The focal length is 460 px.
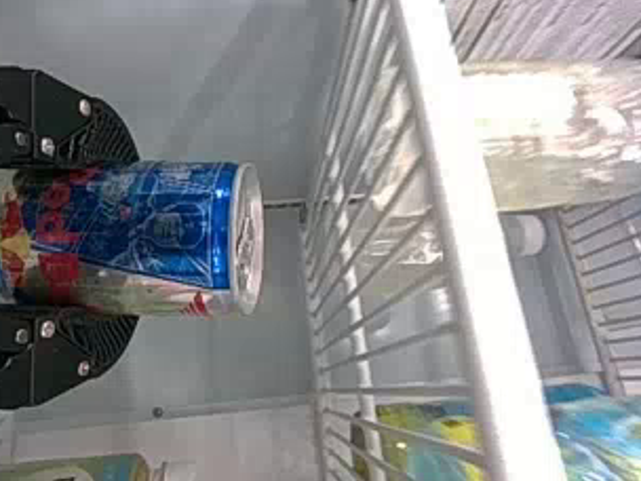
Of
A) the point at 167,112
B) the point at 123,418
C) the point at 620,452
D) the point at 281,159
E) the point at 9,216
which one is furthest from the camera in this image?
the point at 123,418

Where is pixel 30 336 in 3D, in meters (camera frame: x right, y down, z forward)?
(-0.078, 0.026, 0.117)

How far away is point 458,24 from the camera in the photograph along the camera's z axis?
0.249 meters

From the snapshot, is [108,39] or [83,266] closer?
[83,266]

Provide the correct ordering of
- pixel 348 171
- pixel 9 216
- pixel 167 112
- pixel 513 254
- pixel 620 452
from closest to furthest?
pixel 9 216 < pixel 620 452 < pixel 348 171 < pixel 167 112 < pixel 513 254

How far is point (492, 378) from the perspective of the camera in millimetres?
106

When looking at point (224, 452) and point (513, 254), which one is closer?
point (513, 254)

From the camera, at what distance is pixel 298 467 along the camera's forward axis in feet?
1.316

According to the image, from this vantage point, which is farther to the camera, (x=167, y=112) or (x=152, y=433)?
(x=152, y=433)

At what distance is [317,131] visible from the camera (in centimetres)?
33.6

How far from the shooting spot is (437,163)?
12.2cm

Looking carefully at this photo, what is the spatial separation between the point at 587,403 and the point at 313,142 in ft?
0.790

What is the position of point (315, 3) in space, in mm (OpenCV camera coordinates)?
(-3, -114, 217)

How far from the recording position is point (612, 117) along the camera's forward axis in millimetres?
175

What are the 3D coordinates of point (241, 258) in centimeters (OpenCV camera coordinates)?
(-2.5, 0.6, 14.4)

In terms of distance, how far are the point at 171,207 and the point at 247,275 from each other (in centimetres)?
3.3

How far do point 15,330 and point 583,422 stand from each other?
18.5 centimetres

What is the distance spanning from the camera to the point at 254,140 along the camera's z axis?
33.4 centimetres

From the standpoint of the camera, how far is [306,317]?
1.489 feet

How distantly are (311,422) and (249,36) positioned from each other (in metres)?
0.326

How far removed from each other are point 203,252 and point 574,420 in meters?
0.145

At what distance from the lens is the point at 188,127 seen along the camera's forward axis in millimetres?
306

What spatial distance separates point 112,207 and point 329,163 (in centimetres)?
18.4
